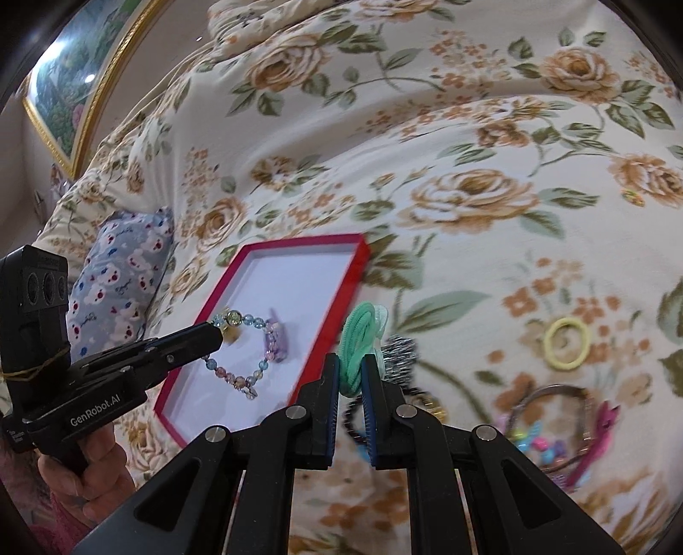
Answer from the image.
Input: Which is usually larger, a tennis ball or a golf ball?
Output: A tennis ball
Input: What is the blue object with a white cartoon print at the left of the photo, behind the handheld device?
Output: Pillow
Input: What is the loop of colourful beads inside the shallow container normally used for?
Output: Wearing as jewellery
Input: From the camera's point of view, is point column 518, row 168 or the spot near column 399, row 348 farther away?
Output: point column 518, row 168
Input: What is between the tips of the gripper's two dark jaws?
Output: A mint green stretchy loop
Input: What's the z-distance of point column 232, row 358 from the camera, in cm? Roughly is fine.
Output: 29
